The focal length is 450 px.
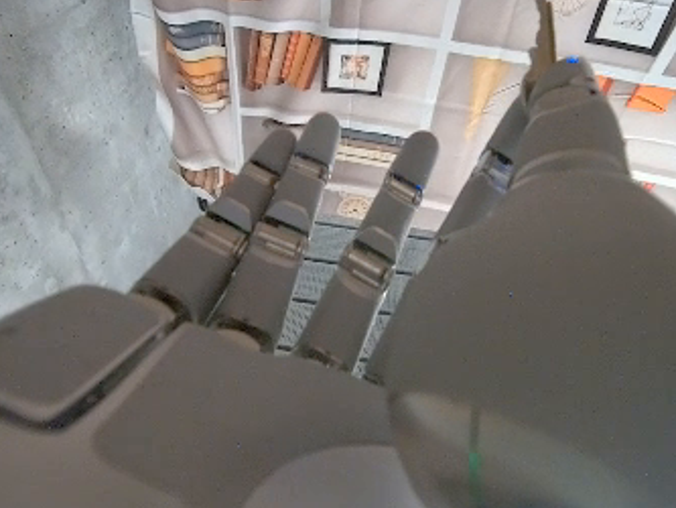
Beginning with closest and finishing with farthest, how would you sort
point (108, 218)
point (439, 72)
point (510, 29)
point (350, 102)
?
point (510, 29), point (439, 72), point (350, 102), point (108, 218)

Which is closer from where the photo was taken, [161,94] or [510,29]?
[510,29]

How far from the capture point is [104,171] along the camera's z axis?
0.95 metres

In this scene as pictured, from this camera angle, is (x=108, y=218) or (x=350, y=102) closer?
(x=350, y=102)

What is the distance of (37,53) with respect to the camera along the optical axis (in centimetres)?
72.8

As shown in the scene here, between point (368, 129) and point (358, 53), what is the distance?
0.14 m

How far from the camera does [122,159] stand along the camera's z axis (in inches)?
39.85

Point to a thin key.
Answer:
(547, 25)

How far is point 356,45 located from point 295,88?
140 mm

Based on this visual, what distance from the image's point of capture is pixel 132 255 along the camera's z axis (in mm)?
1114

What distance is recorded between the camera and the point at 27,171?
0.74 m

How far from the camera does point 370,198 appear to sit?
97.0cm

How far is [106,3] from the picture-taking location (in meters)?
0.88

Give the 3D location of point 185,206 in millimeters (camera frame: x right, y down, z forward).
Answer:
(-463, -136, 1389)

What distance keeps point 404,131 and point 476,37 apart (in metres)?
0.20

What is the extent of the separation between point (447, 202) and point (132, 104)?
723mm

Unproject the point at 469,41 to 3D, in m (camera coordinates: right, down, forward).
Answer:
(0.210, -0.311, 0.708)

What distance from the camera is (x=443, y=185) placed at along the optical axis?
908 millimetres
